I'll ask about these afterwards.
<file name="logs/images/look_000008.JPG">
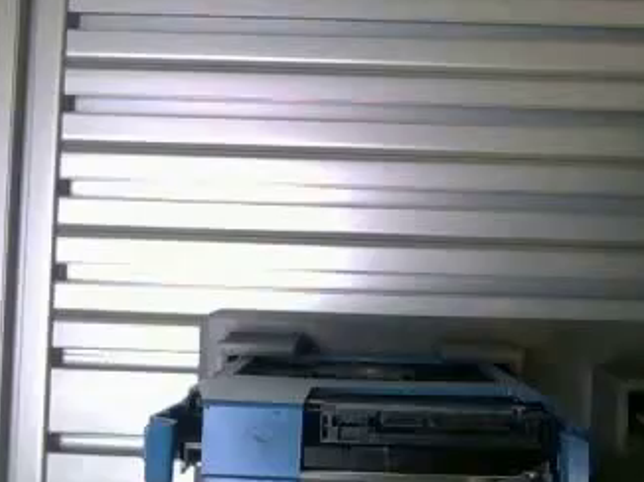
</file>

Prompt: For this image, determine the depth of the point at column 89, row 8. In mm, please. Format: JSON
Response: {"answer_mm": 372}

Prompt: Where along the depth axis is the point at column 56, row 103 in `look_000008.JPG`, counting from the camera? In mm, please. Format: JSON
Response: {"answer_mm": 370}

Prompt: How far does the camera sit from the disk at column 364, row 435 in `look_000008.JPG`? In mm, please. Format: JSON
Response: {"answer_mm": 206}

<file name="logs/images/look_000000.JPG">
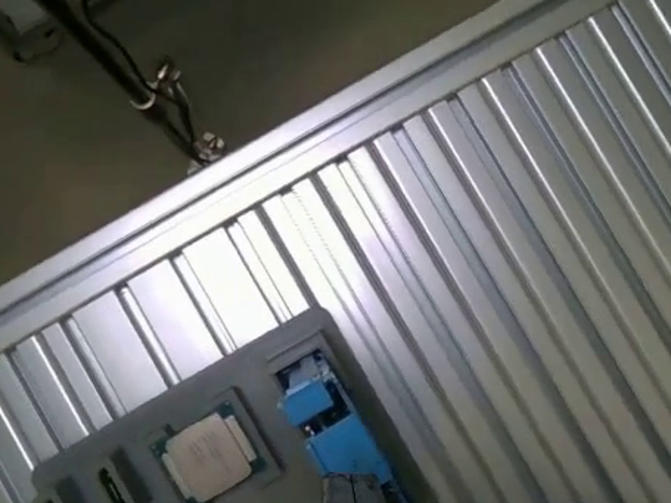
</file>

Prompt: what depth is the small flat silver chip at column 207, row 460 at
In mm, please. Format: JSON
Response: {"answer_mm": 325}

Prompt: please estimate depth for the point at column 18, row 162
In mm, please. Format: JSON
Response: {"answer_mm": 1173}

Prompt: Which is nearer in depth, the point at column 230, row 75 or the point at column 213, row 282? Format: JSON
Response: {"answer": "point at column 213, row 282"}

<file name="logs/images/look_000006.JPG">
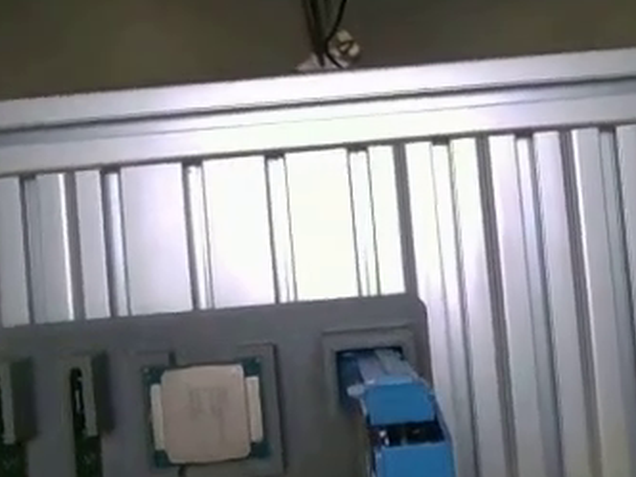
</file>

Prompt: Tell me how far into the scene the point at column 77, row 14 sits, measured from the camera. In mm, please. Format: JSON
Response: {"answer_mm": 1218}

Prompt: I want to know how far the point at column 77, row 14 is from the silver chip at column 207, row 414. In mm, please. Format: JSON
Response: {"answer_mm": 1042}

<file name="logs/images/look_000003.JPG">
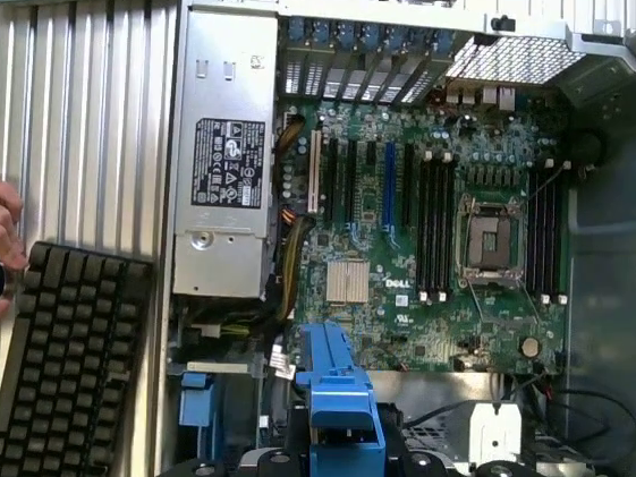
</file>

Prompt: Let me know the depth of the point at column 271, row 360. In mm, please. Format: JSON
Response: {"answer_mm": 406}

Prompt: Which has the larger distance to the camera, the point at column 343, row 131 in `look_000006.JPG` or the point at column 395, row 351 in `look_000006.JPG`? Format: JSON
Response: {"answer": "point at column 343, row 131 in `look_000006.JPG`"}

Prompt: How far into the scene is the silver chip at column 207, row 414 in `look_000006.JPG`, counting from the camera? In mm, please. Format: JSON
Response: {"answer_mm": 333}

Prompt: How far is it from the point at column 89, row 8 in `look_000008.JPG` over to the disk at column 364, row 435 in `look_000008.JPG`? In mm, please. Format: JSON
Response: {"answer_mm": 262}

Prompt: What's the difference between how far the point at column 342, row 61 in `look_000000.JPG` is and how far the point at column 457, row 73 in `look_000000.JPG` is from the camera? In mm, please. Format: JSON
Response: {"answer_mm": 831}

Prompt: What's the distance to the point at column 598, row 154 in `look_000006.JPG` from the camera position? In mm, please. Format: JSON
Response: {"answer_mm": 354}

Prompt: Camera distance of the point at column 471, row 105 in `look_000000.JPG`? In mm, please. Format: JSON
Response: {"answer_mm": 372}

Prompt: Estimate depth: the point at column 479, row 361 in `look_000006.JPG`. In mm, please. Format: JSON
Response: {"answer_mm": 348}

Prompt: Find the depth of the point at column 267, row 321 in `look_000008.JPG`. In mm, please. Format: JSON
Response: {"answer_mm": 359}

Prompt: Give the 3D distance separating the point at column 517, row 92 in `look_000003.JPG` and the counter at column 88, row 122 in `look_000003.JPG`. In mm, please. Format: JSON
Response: {"answer_mm": 467}

